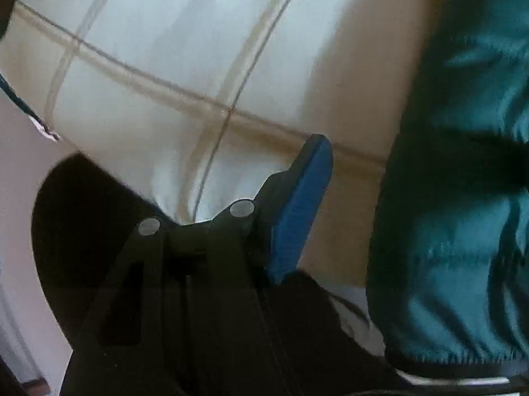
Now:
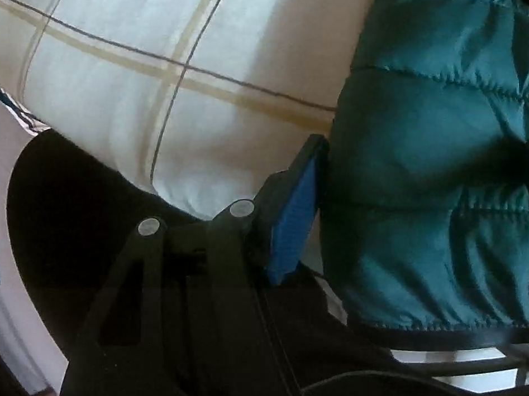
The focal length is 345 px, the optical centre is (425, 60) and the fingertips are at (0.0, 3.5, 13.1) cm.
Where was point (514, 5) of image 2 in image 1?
out of view
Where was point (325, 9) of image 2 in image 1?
[372, 59]
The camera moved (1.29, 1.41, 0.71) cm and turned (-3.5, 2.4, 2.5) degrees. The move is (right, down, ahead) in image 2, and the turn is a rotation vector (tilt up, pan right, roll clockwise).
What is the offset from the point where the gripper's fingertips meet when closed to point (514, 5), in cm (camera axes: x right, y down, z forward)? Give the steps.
Match in image 1: out of view, so can't triangulate
Estimated depth: about 14.1 cm
Right of the camera = (x - centre x) * depth / focal length = (514 - 425) * 14.1 / 345 = 3.6 cm
Down from the camera = (y - centre y) * depth / focal length = (5 - 60) * 14.1 / 345 = -2.2 cm
Offset = (right, down, depth) - fingertips = (3.6, -2.2, 14.1) - (0.0, 3.5, 13.1) = (3.6, -5.7, 1.0) cm
Would the fingertips close on that exact spot? no
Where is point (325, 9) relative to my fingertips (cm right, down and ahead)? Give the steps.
Match in image 1: (372, 59)
Lens distortion: small
Corrected for the turn = (372, 59) rotated by (3.5, -2.4, -2.5) degrees = (357, 40)
Disparity in x = 357 - 325 = 32 px
Pixels from centre = 357 - 425 = -68 px
Depth = (focal length * move right - pixels from centre * move ahead) / disparity = (345 * 1.29 - (-68) * 0.71) / 32 = (445.05 - (-48.28)) / 32 = 493.33 / 32 = 15.4 cm
Right of the camera: about -4.6 cm
Down from the camera: about -2.4 cm
Offset = (right, down, depth) - fingertips = (-4.6, -2.4, 15.4) - (0.0, 3.5, 13.1) = (-4.6, -5.9, 2.3) cm
Would the fingertips close on that exact spot? no
